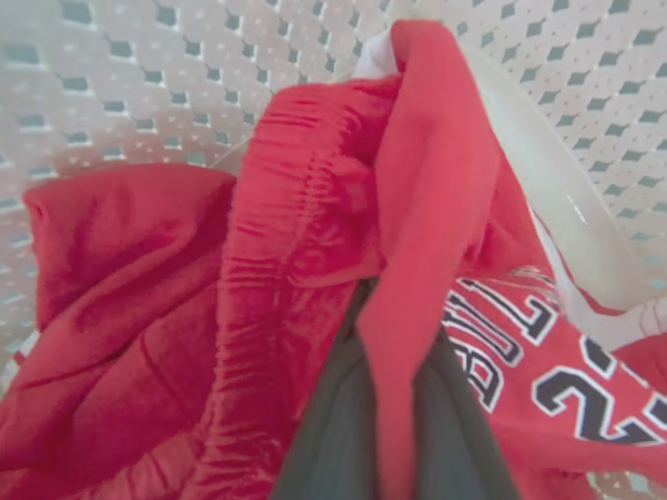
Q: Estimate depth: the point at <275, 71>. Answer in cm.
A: The depth is 13.9 cm.
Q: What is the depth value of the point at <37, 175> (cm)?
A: Maybe 11.6 cm.
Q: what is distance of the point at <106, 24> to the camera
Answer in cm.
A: Maybe 8.4 cm.
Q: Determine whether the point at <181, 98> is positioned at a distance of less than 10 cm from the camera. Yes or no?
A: no
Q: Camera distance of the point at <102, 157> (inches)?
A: 5.1 in.
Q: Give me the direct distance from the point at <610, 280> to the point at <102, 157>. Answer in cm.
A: Roughly 17.9 cm in a straight line.
